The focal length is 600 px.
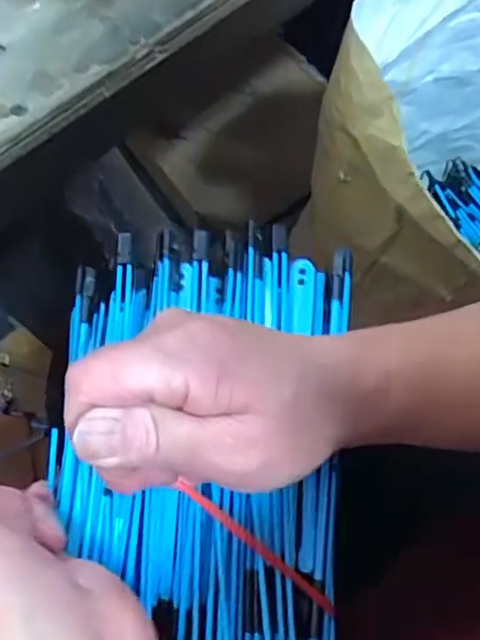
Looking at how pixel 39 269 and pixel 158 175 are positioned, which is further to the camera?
pixel 39 269

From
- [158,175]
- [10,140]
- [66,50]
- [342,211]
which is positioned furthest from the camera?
[158,175]

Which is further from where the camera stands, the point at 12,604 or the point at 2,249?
the point at 2,249

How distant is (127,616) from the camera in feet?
0.566

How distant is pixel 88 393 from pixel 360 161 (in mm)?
298

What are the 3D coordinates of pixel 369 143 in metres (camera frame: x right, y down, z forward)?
(0.083, -0.114, 0.393)

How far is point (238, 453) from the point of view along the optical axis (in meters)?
0.181

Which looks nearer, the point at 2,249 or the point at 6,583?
the point at 6,583

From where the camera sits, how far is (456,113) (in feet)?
2.118

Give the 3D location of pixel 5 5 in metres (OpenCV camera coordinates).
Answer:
(-0.136, -0.183, 0.340)

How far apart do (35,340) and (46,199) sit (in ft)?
0.873

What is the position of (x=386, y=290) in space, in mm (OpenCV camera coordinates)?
(111, -23, 465)

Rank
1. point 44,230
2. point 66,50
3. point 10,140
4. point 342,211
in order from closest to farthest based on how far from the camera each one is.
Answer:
point 10,140 < point 66,50 < point 342,211 < point 44,230

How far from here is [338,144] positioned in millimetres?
425

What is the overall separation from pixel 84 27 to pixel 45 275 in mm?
903

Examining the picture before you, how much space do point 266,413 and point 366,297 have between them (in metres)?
0.313

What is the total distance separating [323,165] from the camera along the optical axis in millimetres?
460

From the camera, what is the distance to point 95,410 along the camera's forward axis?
0.575 ft

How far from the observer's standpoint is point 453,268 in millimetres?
417

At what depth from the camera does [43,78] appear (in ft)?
0.996

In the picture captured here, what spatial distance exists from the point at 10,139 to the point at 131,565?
205 mm

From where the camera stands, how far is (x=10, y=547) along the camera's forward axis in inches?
6.34

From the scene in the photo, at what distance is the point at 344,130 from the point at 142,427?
0.301 m
